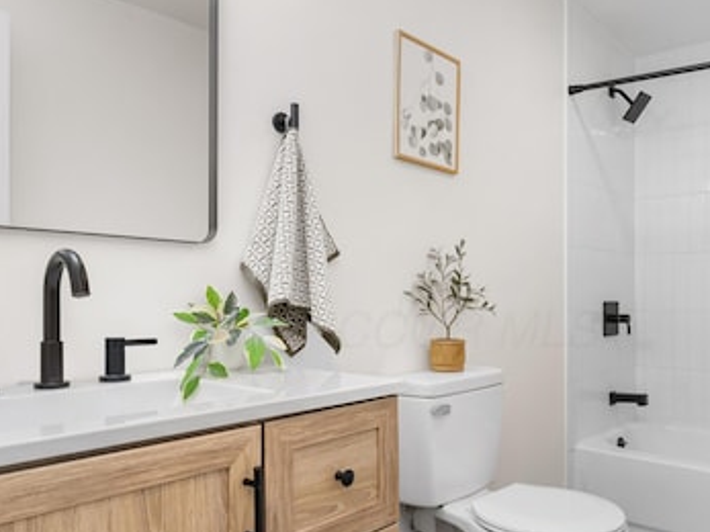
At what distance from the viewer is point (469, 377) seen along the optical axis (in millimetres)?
1841

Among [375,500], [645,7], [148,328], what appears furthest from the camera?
[645,7]

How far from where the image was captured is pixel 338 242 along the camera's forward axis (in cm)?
186

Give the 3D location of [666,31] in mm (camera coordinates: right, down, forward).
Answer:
(1576, -1189, 3122)

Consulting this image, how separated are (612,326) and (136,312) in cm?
237

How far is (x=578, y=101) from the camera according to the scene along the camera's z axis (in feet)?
9.51

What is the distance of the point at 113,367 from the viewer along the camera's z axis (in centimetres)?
130

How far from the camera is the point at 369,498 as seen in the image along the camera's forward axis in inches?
48.0

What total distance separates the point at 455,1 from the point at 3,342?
1.78m

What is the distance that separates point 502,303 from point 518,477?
2.32 feet

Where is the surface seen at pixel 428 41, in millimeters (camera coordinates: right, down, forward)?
(258, -740, 2190)

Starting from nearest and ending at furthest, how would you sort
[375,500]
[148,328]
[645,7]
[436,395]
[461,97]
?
[375,500], [148,328], [436,395], [461,97], [645,7]

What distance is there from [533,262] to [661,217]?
1.17 m

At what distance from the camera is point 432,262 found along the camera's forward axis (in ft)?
7.05

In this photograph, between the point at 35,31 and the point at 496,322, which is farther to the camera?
the point at 496,322

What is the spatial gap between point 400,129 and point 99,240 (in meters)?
0.99

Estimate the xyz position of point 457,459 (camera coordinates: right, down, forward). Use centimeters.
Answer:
(30, 57, 179)

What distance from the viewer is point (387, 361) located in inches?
77.7

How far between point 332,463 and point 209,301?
1.45 ft

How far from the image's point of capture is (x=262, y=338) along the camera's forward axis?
4.17 ft

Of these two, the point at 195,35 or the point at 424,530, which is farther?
the point at 424,530

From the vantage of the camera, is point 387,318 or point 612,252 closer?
point 387,318

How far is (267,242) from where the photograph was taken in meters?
1.63
